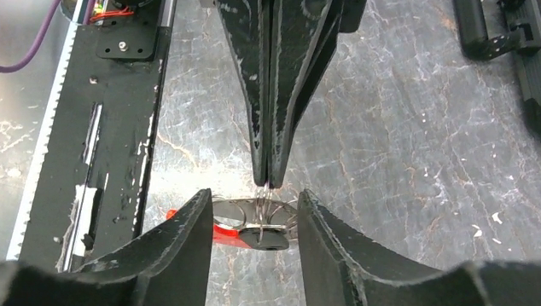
From the lens, point 451,141 is about 392 mm away.
The Euclidean distance from point 190,101 to point 328,88 measures 155 mm.
The estimated depth of point 235,181 from the camera is 382 mm.
The distance from point 235,181 to point 123,147 is 130 mm.
Point 190,101 is at a depth of 415 mm.
The estimated depth of point 123,147 from the camera is 397 mm.
